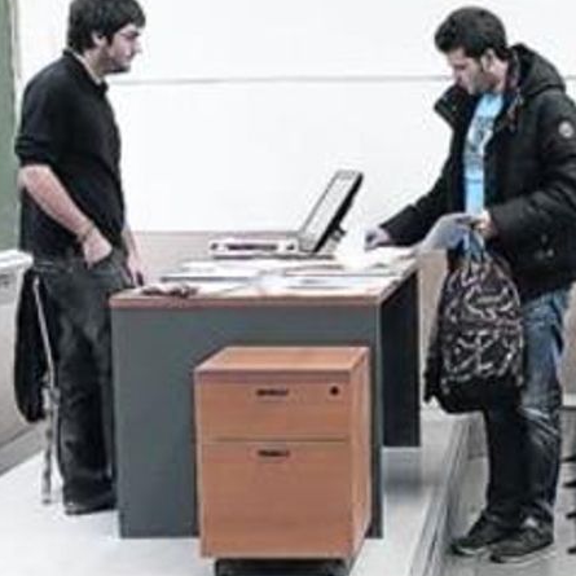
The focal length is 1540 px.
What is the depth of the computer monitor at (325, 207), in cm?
546.5
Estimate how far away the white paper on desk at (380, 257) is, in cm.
520.9
